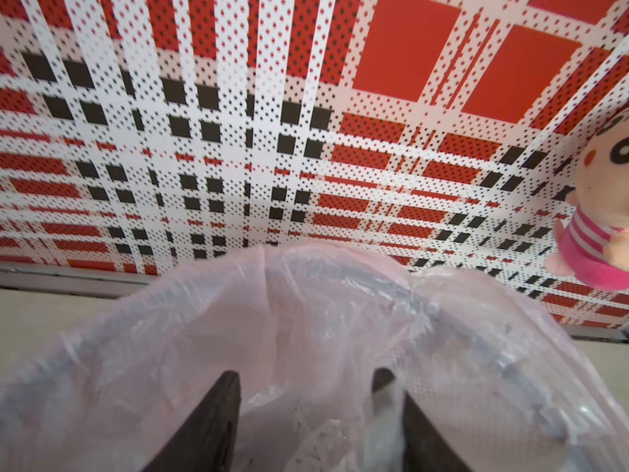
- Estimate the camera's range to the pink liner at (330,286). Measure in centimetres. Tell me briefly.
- 13.3 centimeters or so.
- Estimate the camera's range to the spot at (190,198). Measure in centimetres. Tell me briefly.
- 32.5 centimeters or so.
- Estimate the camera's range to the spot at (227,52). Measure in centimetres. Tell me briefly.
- 21.9 centimeters or so.
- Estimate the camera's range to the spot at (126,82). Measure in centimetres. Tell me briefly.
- 22.8 centimeters or so.
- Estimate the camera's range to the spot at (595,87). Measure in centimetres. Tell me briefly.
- 26.0 centimeters or so.
